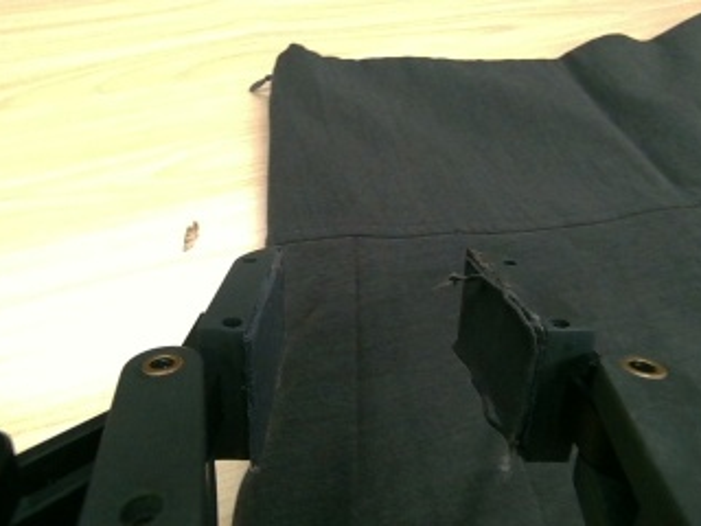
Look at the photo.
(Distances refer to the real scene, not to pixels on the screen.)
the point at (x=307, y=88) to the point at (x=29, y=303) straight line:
16.8 cm
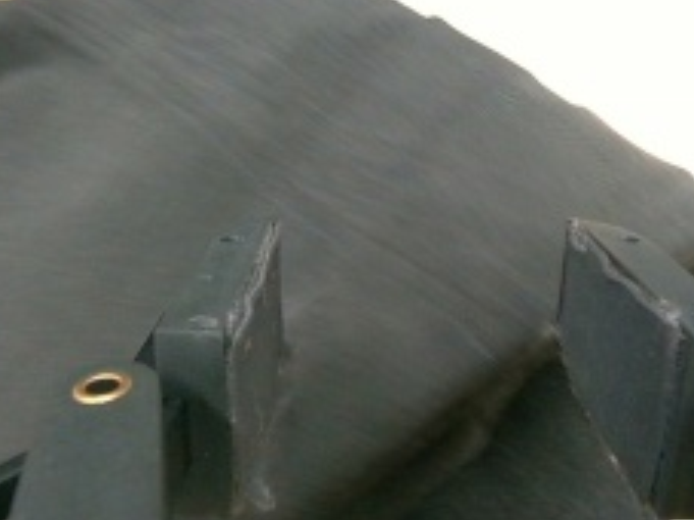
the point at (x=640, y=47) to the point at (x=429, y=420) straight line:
19.0 cm
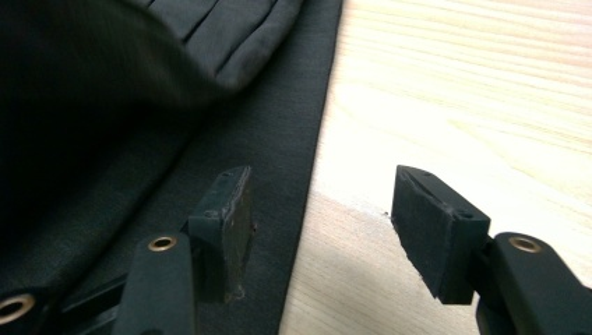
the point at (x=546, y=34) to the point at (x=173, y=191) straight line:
24.0 cm
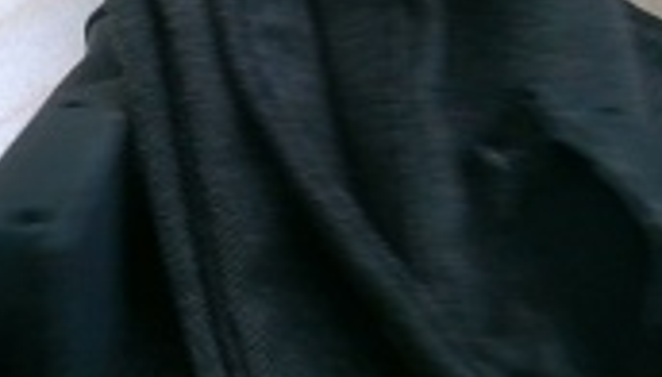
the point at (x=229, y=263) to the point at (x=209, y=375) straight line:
1.3 cm
